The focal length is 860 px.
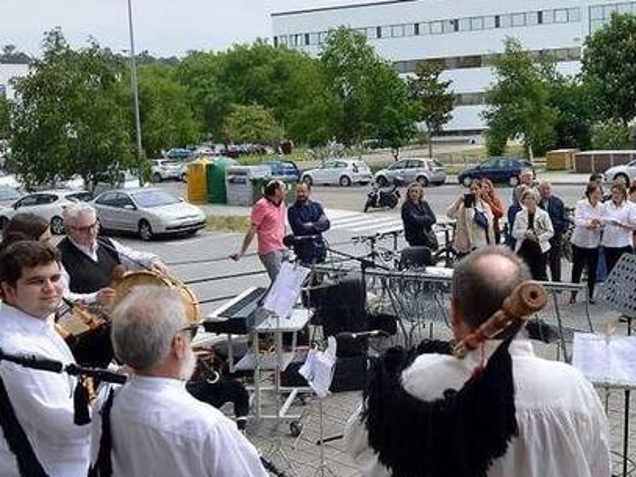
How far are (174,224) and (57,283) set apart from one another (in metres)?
20.7

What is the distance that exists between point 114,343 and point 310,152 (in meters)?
63.4

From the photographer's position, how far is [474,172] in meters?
38.8

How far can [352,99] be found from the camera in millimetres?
56163

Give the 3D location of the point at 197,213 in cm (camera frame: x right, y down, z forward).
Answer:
(-336, -70, 2502)

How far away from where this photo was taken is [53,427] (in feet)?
11.4

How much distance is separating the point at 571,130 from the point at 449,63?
27.7 m

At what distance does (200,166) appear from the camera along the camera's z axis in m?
35.6

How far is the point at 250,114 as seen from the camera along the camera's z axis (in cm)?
6762

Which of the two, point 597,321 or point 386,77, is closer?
point 597,321

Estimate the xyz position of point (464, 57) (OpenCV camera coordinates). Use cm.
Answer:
(1354, -1667, 7827)

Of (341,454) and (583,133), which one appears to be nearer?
(341,454)

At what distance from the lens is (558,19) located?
2882 inches

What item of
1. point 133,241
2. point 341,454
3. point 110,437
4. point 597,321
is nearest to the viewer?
point 110,437

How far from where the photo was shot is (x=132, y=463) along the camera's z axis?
9.11 feet

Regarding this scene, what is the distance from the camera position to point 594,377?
156 inches

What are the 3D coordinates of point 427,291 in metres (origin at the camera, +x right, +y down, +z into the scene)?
(1.03, 0.50, 7.93)

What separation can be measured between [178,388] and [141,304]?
29cm

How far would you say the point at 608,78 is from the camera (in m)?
49.3

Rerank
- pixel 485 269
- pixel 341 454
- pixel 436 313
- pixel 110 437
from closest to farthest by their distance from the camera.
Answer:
pixel 485 269 → pixel 110 437 → pixel 341 454 → pixel 436 313

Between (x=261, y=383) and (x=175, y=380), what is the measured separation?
552 centimetres

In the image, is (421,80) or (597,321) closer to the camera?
(597,321)

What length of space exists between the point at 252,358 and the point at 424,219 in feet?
18.2
